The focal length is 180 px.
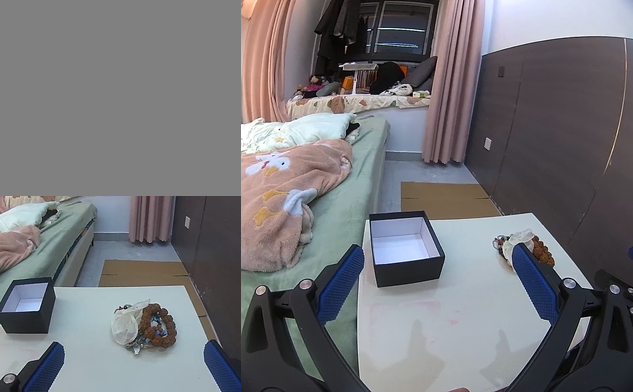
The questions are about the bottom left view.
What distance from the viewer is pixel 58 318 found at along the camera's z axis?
1.193ft

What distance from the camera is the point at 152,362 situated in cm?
27.9

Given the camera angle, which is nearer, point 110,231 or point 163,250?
point 163,250

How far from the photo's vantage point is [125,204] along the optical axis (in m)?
1.646

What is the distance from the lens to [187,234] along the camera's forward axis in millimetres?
1316

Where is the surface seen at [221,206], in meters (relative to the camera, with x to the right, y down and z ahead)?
(0.543, -0.479, 0.755)

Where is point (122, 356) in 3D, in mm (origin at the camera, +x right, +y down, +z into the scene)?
(3, 108, 291)

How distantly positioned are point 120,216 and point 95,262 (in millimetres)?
622

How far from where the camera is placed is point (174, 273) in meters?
1.342

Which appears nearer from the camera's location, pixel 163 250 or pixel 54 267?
pixel 54 267

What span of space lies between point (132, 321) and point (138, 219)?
150.4 cm

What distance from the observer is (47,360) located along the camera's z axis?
0.288 ft

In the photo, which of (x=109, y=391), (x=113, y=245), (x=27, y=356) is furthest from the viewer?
(x=113, y=245)

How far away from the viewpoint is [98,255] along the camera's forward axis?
160.2 cm

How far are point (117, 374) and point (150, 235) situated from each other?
63.91 inches

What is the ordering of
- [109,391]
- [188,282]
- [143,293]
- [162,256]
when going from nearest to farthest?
[109,391] < [143,293] < [188,282] < [162,256]

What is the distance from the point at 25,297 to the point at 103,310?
0.209 metres

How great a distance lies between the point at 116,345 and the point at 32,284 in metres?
0.245

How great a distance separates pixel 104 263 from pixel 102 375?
50.55 inches

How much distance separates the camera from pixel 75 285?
1228 mm

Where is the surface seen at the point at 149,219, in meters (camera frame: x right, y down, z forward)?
(0.272, -0.723, 1.582)

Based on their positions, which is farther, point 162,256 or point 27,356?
point 162,256

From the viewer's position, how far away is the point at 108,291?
17.17 inches
